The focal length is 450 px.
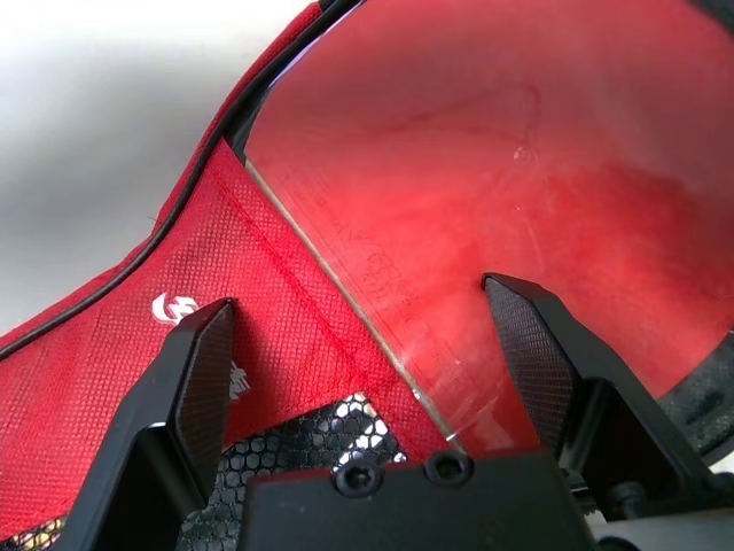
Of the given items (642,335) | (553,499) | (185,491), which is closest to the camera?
(553,499)

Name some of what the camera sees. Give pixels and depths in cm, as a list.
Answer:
- ping-pong paddle (482,172): 15.3 cm

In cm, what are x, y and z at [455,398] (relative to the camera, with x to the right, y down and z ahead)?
(3.0, 3.9, 14.2)

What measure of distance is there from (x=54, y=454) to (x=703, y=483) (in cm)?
17.1

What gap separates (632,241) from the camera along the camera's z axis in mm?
144

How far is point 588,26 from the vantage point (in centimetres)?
15.2

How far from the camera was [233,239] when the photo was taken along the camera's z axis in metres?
0.154

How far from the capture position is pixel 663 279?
141 mm

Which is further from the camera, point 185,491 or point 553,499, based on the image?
point 185,491

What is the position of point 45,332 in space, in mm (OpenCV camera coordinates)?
(-111, 20, 158)

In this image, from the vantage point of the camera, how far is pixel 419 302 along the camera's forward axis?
0.147 m

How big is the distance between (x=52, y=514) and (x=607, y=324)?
18.6cm

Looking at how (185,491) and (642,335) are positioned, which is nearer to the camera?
(185,491)

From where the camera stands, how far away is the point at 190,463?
9.0cm

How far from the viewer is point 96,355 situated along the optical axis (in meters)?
0.151

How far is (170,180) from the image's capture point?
169mm

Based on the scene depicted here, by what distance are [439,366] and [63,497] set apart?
127mm
